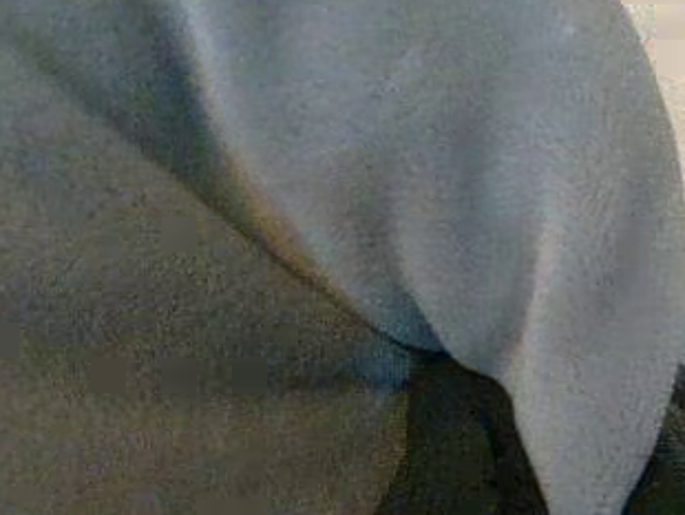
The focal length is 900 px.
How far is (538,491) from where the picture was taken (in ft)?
0.217

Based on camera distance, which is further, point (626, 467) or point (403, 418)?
point (403, 418)

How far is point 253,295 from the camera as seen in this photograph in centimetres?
8.6

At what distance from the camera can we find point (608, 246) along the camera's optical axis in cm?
6.8

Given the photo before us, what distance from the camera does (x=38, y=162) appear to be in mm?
84

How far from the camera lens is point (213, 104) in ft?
0.274

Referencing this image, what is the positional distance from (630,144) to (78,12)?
0.047m

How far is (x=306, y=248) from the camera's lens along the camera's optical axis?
84 millimetres

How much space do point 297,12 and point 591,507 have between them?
0.048m

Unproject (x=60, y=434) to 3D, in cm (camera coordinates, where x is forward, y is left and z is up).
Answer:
(8.2, 2.4, -1.6)

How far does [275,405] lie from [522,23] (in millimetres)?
41

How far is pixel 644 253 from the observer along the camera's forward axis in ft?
0.223

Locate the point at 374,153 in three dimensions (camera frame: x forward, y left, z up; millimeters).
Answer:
(78, -3, 9)

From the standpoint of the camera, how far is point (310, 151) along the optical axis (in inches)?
3.17

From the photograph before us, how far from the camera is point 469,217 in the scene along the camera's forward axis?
7.4 cm

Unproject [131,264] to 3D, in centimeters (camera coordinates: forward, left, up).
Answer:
(8.6, 1.9, -0.1)

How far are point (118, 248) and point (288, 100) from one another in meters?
0.021

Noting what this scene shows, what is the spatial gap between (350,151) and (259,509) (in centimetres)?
3.3

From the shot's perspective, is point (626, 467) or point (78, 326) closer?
point (626, 467)
